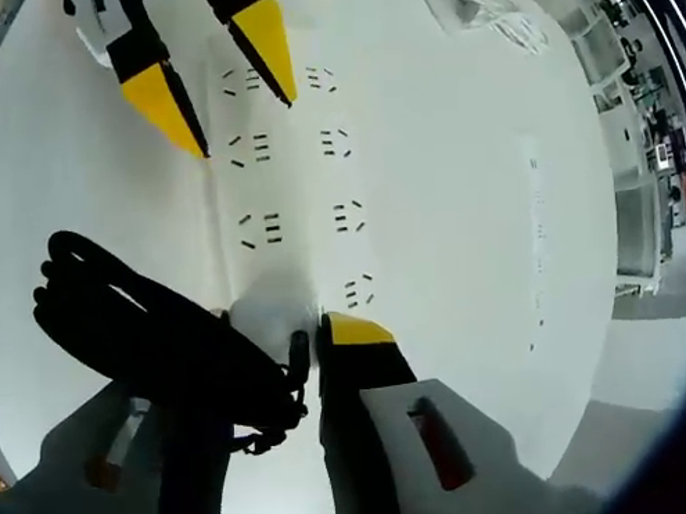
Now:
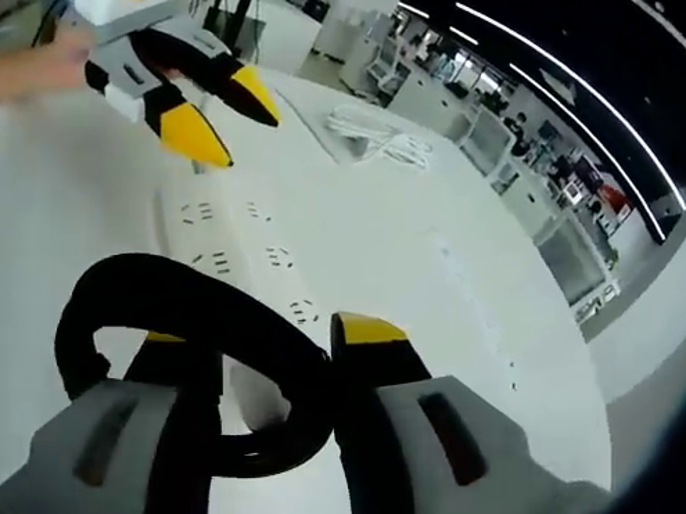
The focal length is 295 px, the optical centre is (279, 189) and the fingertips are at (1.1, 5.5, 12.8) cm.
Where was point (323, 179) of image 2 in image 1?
[418, 44]
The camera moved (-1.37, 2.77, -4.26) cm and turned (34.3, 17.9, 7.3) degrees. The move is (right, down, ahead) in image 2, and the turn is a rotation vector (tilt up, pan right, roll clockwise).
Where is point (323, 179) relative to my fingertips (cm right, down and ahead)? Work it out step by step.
Same point in image 1: (418, 44)
Lens distortion: too large to triangulate
Depth ≈ 37.2 cm
Right of the camera ≈ 5.7 cm
Down from the camera ≈ -1.2 cm
From the fingertips = (right, down, depth) - fingertips = (5.7, -1.2, 37.2) - (1.1, 5.5, 12.8) = (4.6, -6.7, 24.4) cm
Between the fingers? no
